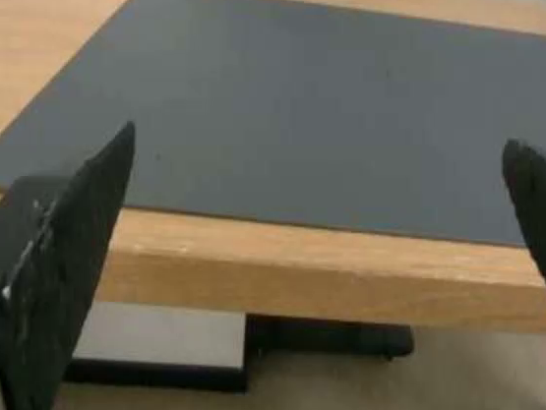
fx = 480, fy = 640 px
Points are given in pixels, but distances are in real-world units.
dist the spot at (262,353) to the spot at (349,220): 41.7 in.
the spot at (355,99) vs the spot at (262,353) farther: The spot at (262,353).
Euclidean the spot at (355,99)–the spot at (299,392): 36.3 in.
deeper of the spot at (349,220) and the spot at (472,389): The spot at (472,389).
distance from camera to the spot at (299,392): 47.2 in.
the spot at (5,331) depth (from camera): 3.0 in.
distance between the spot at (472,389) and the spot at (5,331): 52.9 in.
